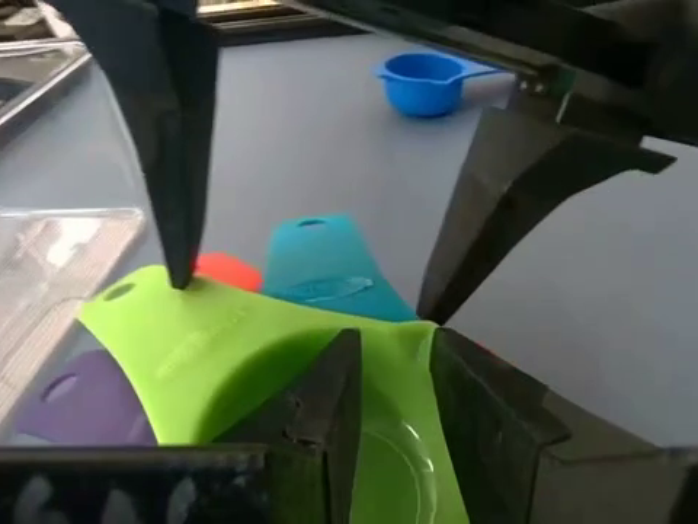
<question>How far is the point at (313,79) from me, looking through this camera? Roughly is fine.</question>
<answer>Its depth is about 43cm.</answer>
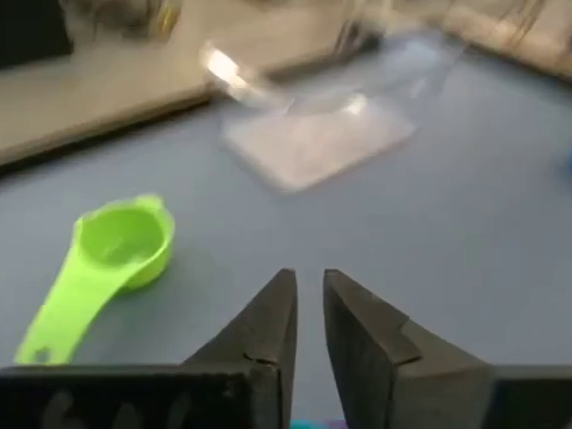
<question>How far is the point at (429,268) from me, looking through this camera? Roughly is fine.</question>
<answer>Its depth is about 34cm.</answer>
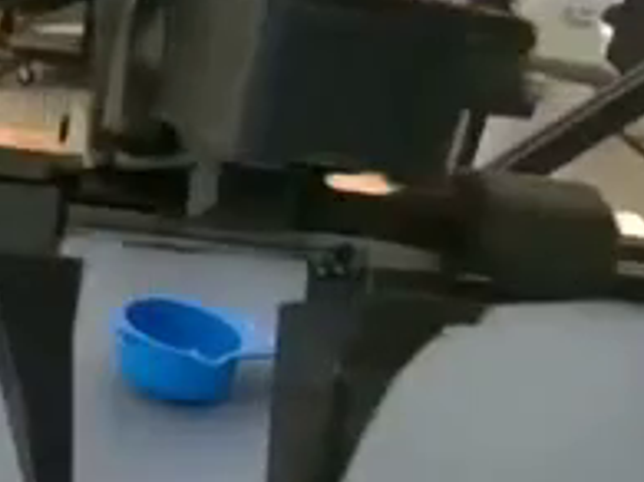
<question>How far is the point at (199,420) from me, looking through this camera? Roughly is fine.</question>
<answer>Its depth is about 49cm.</answer>
